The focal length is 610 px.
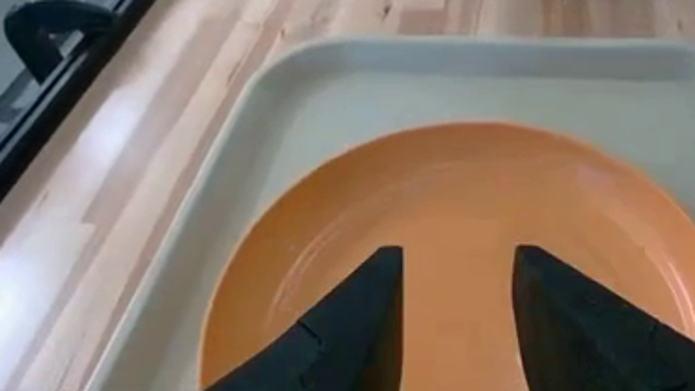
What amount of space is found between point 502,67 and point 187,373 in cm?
28.2

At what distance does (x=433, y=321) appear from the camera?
31.2cm

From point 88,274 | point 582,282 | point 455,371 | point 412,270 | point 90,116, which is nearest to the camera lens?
point 582,282

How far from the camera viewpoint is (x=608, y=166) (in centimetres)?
31.2

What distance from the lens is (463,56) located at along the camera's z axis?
42.6 centimetres

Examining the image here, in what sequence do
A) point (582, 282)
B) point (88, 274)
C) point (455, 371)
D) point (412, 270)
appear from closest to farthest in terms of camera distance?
point (582, 282), point (455, 371), point (412, 270), point (88, 274)

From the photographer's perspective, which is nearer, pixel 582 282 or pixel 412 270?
pixel 582 282

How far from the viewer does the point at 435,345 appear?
30.4 cm

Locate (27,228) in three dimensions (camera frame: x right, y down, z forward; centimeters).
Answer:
(-21.1, 2.1, 42.4)

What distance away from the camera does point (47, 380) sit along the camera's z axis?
1.134 feet

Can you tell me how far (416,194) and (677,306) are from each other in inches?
6.00

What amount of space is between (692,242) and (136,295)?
0.290 meters

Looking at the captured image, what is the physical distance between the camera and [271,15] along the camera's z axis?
53.2 centimetres

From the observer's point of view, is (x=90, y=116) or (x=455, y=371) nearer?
(x=455, y=371)

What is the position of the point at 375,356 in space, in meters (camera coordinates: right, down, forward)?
(0.003, 0.018, 0.069)

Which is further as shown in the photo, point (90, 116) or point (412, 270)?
point (90, 116)

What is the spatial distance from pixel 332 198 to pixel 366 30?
19.3cm

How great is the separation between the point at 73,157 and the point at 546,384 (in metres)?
0.443

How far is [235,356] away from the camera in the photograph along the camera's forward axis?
0.310m

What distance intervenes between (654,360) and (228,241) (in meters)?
0.332

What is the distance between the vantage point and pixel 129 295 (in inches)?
14.58

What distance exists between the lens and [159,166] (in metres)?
0.435

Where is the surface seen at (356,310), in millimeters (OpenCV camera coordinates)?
(1, 15, 78)
